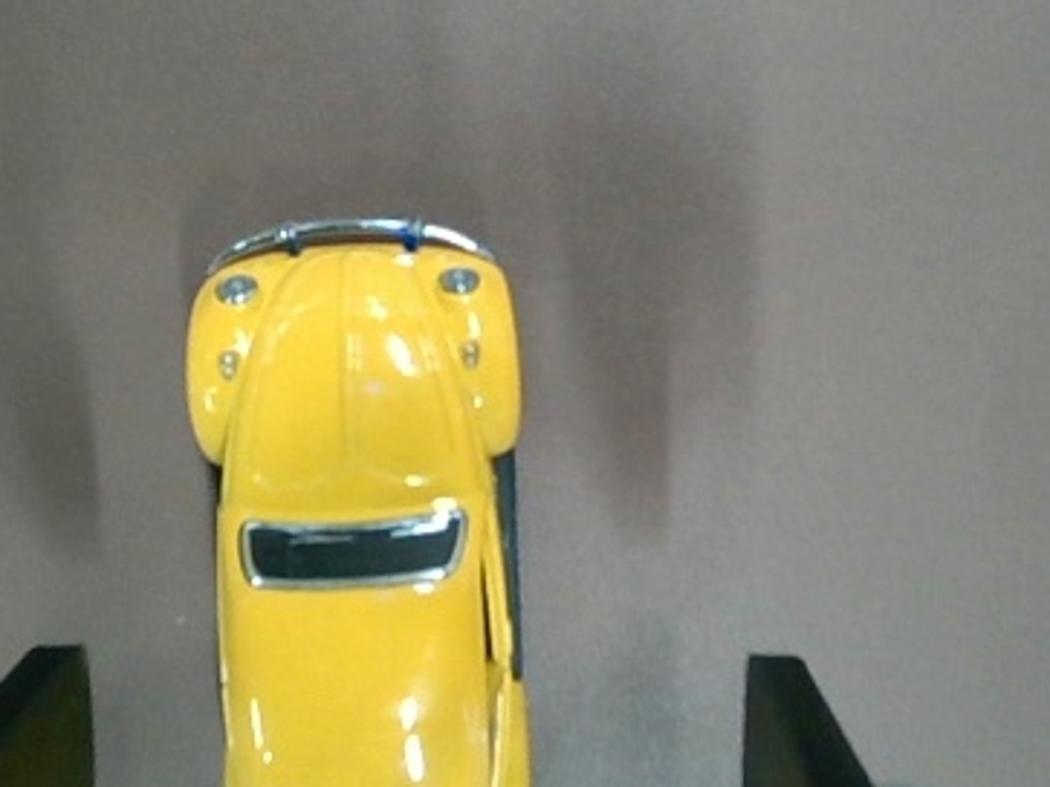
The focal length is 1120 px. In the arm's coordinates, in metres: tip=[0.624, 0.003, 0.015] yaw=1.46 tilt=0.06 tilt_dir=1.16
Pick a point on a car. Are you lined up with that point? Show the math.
Car: at (360, 588)
Going straight down, the gripper lands at: (428, 678)
Error right in the image ≈ -0.009 m
Error up in the image ≈ 0.022 m
Image right, in the arm's axes = (cos(yaw), sin(yaw)) = (cos(1.46), sin(1.46)) = (0.111, 0.994)
Image up, in the arm's axes = (-sin(yaw), cos(yaw)) = (-0.994, 0.111)
Move = error right * image right + error up * image up = -0.009 * (0.111, 0.994) + 0.022 * (-0.994, 0.111) = (-0.023, -0.007) m
Goal = tip + move = (0.624, 0.003) + (-0.023, -0.007) = (0.601, -0.004) m
Length of the move = sqrt((-0.023)^2 + (-0.007)^2) = 0.024 m
Lined up (within 0.02 m)? 0.024 >= 0.02, so no
